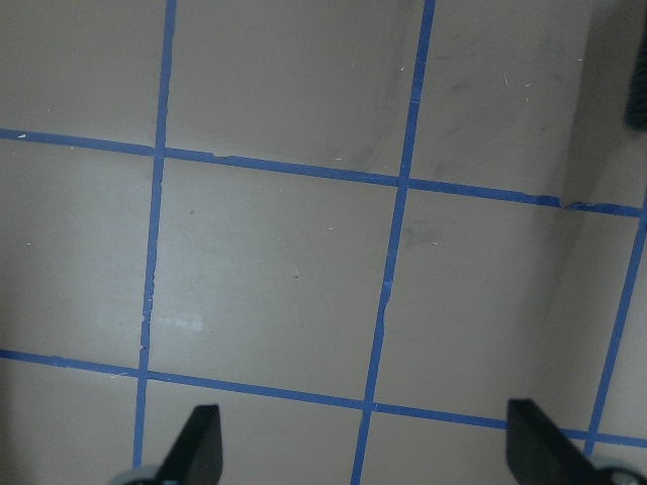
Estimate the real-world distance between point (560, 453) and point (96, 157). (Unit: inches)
18.8 inches
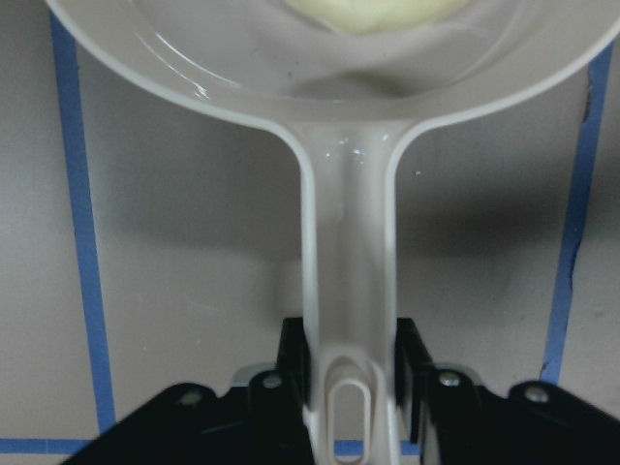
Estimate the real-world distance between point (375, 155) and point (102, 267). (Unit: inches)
6.0 inches
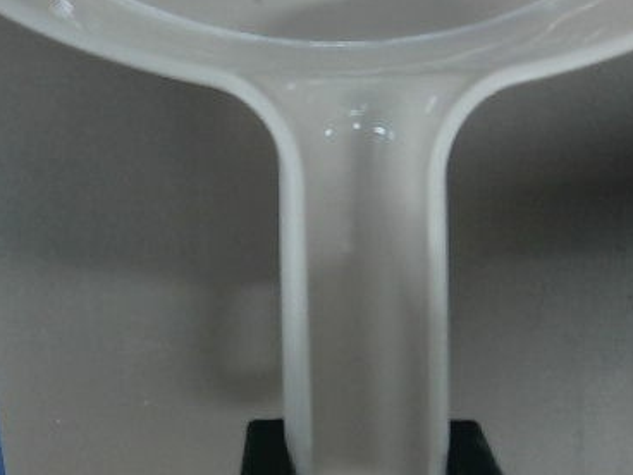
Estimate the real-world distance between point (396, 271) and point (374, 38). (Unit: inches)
3.4 inches
